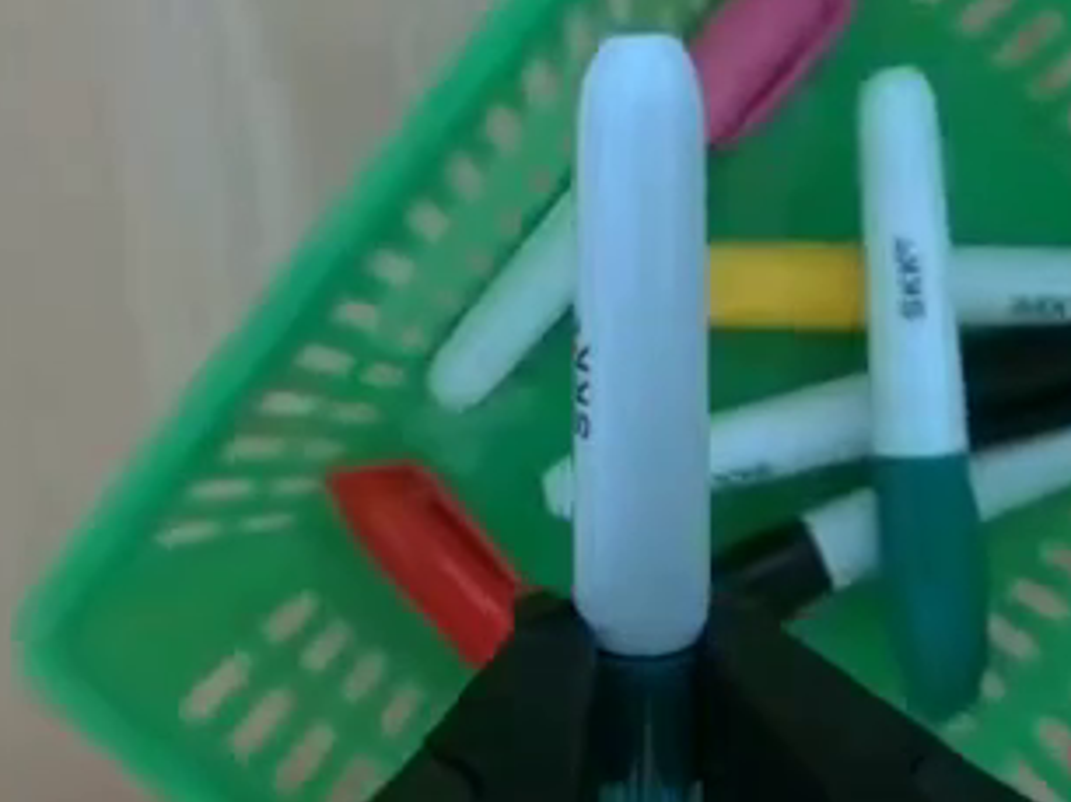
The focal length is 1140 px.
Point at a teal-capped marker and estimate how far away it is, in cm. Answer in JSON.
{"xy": [922, 481], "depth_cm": 14.6}
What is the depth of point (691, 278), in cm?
9.5
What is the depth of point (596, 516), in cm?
9.6
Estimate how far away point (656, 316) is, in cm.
9.4
